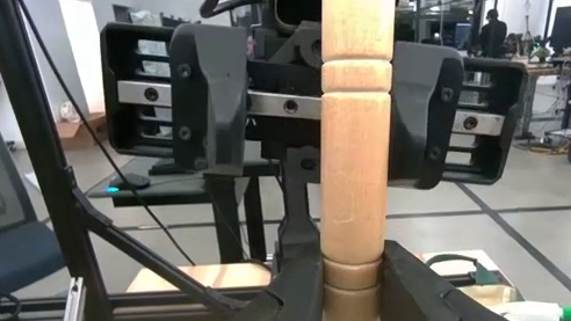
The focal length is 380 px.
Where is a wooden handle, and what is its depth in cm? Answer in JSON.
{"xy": [358, 2], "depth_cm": 8.4}
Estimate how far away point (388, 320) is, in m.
0.087
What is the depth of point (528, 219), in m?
2.771
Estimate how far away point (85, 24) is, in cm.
481.6
